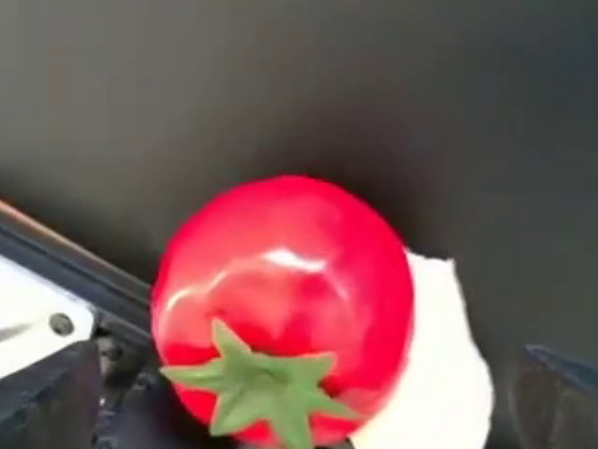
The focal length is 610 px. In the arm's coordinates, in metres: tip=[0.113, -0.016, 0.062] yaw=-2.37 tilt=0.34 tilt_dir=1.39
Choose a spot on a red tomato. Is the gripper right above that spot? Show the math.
Red tomato: at (285, 276)
Going straight down, the gripper lands at: (311, 294)
Error right in the image ≈ -0.006 m
Error up in the image ≈ 0.003 m
Image right, in the arm's axes = (cos(yaw), sin(yaw)) = (cos(-2.37), sin(-2.37)) = (-0.717, -0.697)
Image up, in the arm's axes = (-sin(yaw), cos(yaw)) = (0.697, -0.717)
Move = error right × image right + error up × image up = -0.006 × (-0.717, -0.697) + 0.003 × (0.697, -0.717) = (0.006, 0.002) m
Target = tip + move = (0.113, -0.016) + (0.006, 0.002) = (0.119, -0.014) m
Length of the move = √(0.006² + 0.002²) = 0.006 m
Lined up (within 0.02 m)? 0.006 < 0.02, so yes
